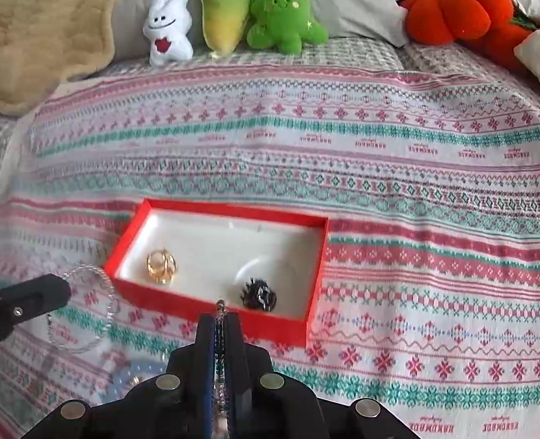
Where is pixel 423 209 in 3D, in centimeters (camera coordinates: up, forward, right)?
(1.3, 30.2, 16.6)

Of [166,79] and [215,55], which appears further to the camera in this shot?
[215,55]

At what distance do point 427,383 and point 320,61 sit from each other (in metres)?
0.526

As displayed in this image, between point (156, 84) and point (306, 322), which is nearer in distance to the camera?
point (306, 322)

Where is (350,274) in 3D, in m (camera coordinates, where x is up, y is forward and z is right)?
(-0.048, 0.272, 0.075)

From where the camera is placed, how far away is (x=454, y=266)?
258 mm

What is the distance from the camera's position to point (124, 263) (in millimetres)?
259

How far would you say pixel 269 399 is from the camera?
0.232ft

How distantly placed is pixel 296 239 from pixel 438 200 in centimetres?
18.4

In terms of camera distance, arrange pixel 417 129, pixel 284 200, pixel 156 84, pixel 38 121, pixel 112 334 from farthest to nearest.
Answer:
pixel 38 121, pixel 156 84, pixel 417 129, pixel 284 200, pixel 112 334

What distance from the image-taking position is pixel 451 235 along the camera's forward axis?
0.278 meters

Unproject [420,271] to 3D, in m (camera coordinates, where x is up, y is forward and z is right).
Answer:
(-0.044, 0.256, 0.139)

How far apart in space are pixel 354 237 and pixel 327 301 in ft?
0.229

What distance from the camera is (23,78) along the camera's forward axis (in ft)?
2.103

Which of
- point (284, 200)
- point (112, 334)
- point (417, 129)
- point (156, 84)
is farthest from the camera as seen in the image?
point (156, 84)

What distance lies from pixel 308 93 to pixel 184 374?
421 millimetres

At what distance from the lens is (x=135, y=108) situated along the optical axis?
474mm

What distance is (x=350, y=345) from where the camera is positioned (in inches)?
8.98

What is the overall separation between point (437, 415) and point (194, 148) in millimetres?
408

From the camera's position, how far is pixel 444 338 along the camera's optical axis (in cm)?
21.9

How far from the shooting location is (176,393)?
0.222 feet

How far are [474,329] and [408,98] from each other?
32.3 cm

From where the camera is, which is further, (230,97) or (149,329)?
(230,97)
